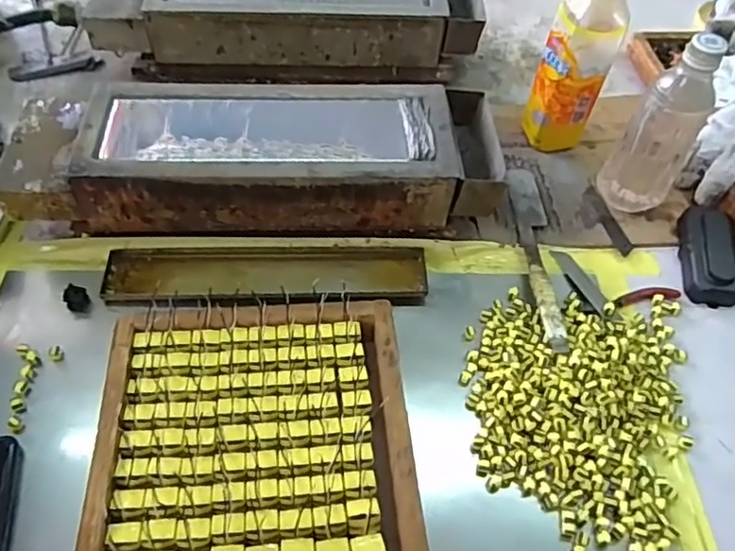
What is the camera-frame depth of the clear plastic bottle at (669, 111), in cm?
57.9
